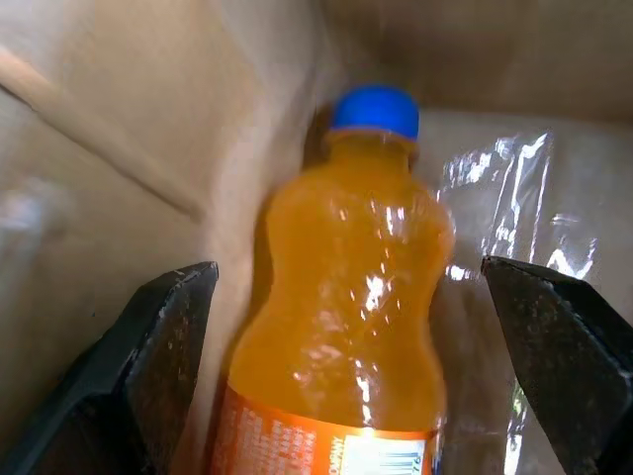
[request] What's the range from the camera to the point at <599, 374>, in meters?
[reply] The depth is 0.063 meters.
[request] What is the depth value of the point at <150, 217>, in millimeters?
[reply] That's 86 millimeters.
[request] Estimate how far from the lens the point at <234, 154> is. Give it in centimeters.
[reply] Roughly 11.3 centimeters from the viewpoint.
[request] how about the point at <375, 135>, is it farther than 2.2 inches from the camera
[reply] Yep
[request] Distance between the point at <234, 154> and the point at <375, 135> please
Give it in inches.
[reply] That's roughly 1.6 inches.
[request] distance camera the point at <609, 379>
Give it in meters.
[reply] Its depth is about 0.061 meters.
